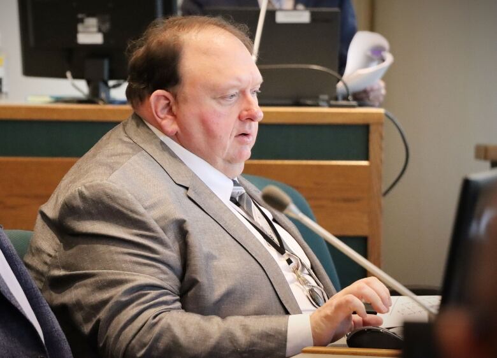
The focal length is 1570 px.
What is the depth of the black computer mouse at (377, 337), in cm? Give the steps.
Edges: (346, 337), (402, 339)
Physical size ~ 7.6 cm
Apparent size = sqrt((402 - 346)**2 + (339 - 337)**2) = 56 px
Distance = focal length * physical size / apparent size = 1570 * 7.6 / 56 = 213.1 cm
